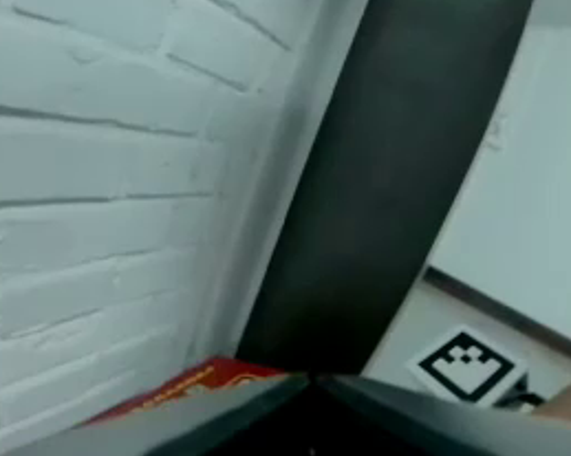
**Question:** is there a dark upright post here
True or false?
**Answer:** true

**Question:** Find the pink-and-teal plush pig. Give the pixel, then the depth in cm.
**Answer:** not visible

